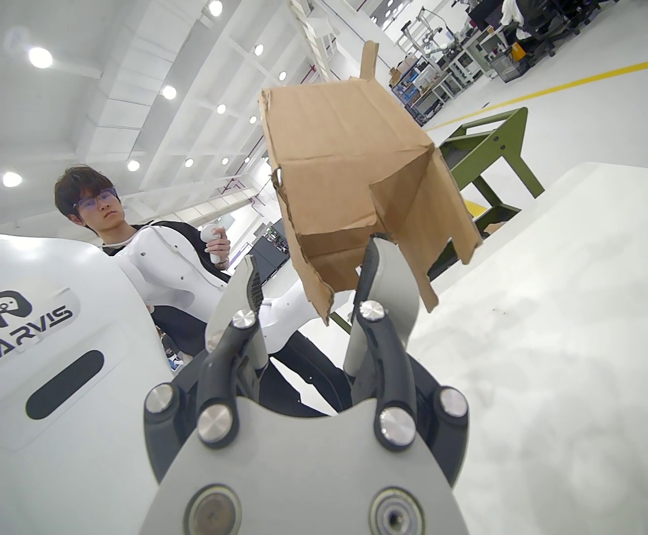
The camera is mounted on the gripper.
Which lies at a shorter distance from the camera: point (535, 337) or point (119, 18)? point (535, 337)
Which sits in front relative to the camera, point (309, 414) or point (498, 32)? point (309, 414)
What is the direct line distance between point (162, 23) and point (214, 134) (meters)? 2.41
Camera distance of point (162, 23) (meters)? 2.58
Point (498, 32) and point (309, 414): distance (meters)? 4.97
Distance of point (486, 71) from the lens (meters)? 3.90
Give the depth of point (214, 134) relative to the camera. Use meters. 4.96
